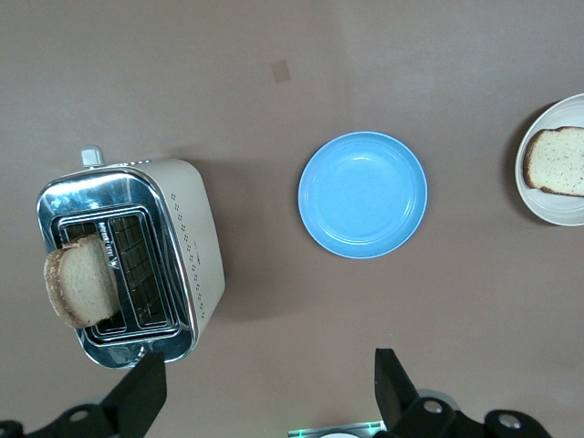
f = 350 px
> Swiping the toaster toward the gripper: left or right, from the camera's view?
right
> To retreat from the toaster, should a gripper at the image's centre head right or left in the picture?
right
